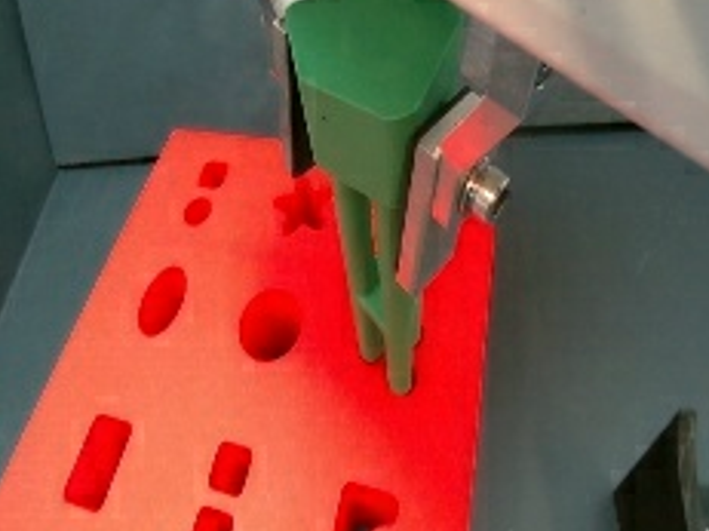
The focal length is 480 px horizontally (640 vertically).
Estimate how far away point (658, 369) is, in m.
0.276
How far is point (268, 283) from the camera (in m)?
0.276
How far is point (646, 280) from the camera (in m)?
0.302
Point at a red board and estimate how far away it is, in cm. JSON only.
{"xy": [133, 366], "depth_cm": 26.4}
